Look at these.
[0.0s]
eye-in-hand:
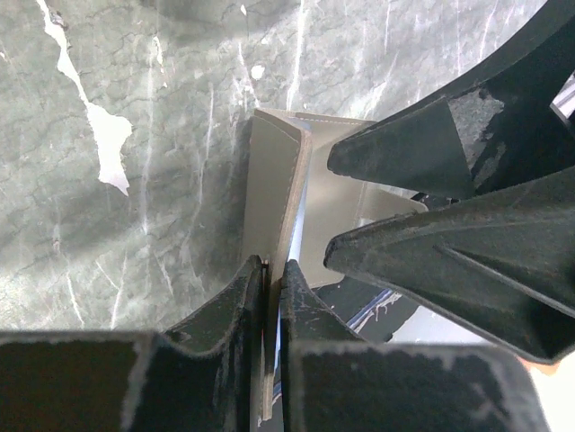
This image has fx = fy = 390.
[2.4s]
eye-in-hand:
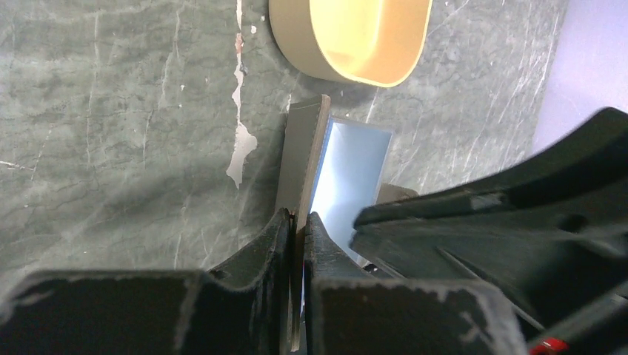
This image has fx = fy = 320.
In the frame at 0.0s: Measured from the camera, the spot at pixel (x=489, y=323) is 126 millimetres away.
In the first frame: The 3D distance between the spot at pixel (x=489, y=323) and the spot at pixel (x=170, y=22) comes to 170 millimetres.
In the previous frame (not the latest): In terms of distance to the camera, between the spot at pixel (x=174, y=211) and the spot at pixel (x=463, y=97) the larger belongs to the spot at pixel (x=174, y=211).
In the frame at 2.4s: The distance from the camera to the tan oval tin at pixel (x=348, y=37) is 223 millimetres.
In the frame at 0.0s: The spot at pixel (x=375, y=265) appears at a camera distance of 124 millimetres.
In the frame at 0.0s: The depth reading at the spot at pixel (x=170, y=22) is 165 millimetres.
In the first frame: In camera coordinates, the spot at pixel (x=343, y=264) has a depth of 126 millimetres.
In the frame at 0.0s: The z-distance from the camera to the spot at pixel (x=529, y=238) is 109 millimetres.
